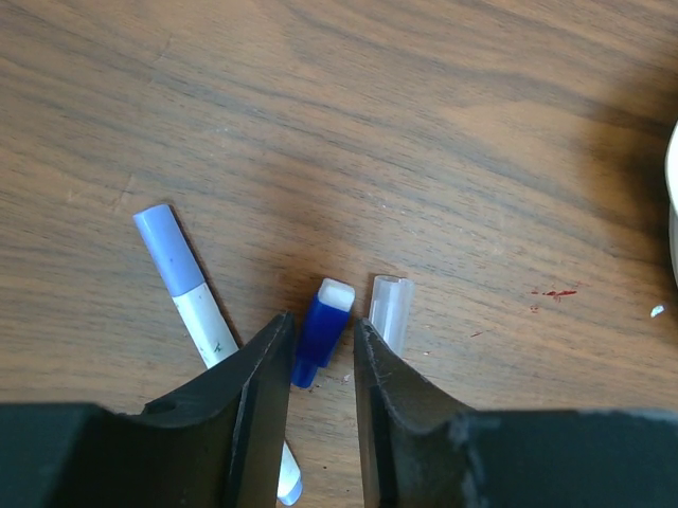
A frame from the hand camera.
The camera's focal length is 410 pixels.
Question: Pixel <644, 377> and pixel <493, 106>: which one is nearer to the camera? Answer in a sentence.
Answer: Pixel <493, 106> is closer.

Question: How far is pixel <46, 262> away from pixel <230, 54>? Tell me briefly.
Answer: About 9.6 cm.

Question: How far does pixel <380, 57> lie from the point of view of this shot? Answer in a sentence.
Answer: It's 14.1 cm away.

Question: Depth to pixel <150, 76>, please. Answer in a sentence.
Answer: It's 13.5 cm away.

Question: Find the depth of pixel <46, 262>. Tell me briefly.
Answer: Depth: 14.3 cm.

